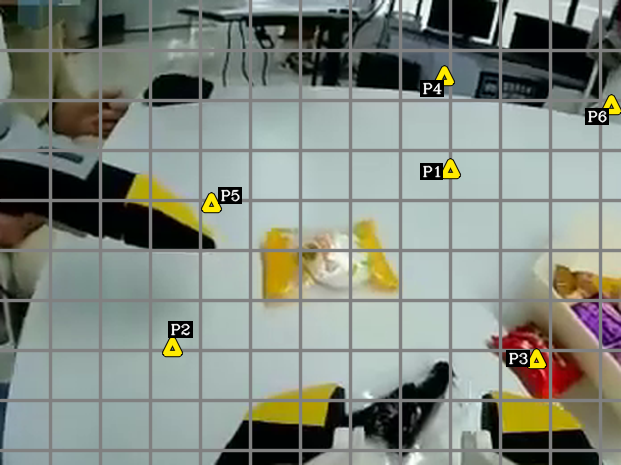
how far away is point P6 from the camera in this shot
1823 mm
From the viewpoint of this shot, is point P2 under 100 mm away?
No
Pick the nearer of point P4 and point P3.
Point P3
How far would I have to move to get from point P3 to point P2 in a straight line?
175 mm
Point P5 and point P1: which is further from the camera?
Point P1
